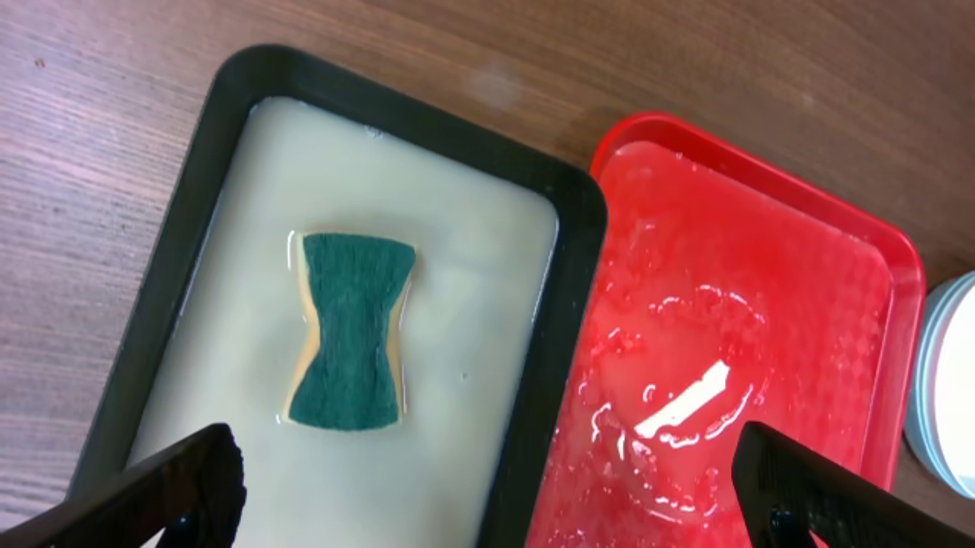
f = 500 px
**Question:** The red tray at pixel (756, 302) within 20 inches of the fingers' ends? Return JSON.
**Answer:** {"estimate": true}

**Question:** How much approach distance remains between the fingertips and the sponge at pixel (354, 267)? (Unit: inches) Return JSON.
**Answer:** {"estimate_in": 5.0}

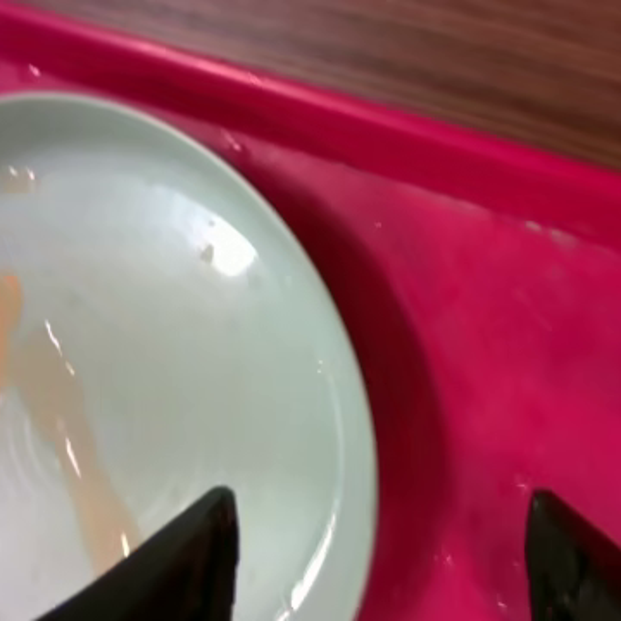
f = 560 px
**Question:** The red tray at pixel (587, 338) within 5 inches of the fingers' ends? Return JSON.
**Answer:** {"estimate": true}

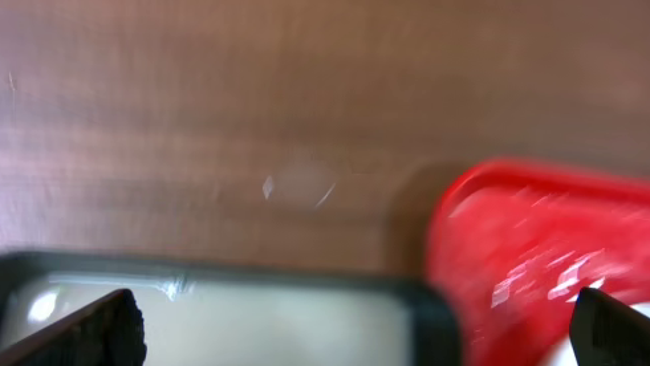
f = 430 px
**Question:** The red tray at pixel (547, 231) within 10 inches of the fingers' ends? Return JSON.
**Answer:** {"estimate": true}

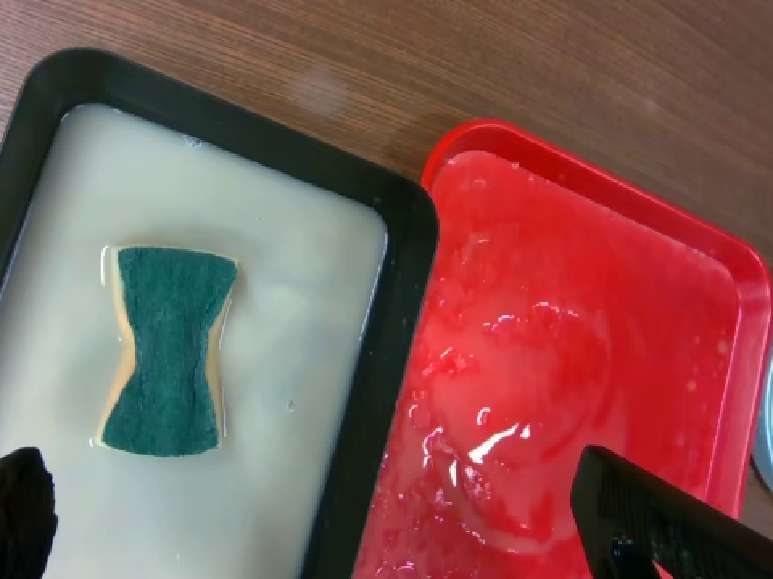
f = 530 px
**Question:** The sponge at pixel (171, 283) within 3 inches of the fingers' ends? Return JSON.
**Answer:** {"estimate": false}

